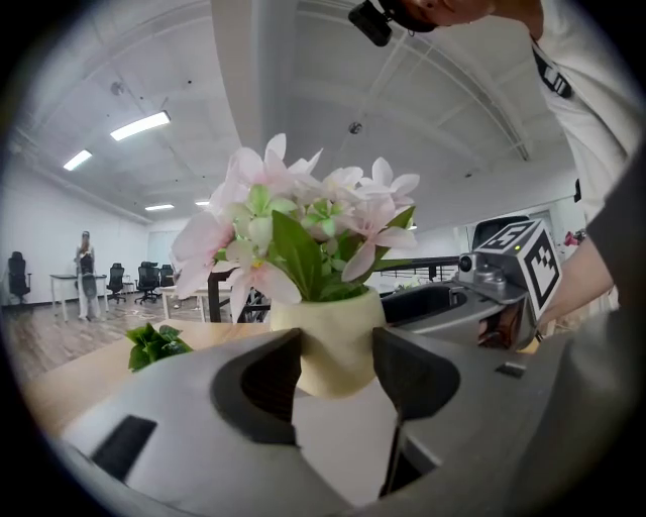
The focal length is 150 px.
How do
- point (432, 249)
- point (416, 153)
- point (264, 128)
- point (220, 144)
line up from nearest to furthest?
1. point (264, 128)
2. point (220, 144)
3. point (416, 153)
4. point (432, 249)

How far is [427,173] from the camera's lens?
11.064 ft

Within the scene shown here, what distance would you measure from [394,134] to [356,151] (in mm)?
871

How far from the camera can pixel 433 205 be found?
191.67 inches

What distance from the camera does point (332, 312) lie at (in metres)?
0.087

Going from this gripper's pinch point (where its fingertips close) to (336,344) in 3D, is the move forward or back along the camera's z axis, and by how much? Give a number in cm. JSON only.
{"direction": "back", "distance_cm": 2.4}

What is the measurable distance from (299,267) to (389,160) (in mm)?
4021

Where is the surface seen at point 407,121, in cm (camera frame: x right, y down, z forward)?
(136.1, -239.3, 201.4)

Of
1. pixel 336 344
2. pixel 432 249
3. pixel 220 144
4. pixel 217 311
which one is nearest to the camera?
pixel 336 344

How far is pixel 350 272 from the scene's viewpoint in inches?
3.79

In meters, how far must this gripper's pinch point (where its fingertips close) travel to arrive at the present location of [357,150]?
3.688

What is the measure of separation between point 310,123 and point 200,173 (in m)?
3.223

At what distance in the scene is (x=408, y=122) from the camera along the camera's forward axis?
2034 mm

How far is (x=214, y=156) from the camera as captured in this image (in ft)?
8.554

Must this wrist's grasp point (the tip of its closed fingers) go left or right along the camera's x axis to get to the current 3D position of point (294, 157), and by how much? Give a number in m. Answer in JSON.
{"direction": "left", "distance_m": 0.830}

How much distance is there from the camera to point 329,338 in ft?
0.281

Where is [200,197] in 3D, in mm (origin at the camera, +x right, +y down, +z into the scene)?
(-4419, -1982, 4051)

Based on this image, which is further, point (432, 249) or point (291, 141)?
point (432, 249)

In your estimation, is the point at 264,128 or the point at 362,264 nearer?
the point at 362,264

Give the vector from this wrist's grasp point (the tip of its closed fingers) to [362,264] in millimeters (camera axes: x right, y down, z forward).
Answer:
(13, -48, -14)

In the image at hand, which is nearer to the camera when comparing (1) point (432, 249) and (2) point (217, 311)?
(2) point (217, 311)

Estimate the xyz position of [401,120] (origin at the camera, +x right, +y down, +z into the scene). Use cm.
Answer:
(124.4, -239.3, 201.8)

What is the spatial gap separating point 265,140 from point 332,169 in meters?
2.623

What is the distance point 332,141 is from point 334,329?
11.409 ft

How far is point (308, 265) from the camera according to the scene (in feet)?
0.308

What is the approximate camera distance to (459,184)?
351.1cm

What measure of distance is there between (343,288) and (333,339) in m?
0.033
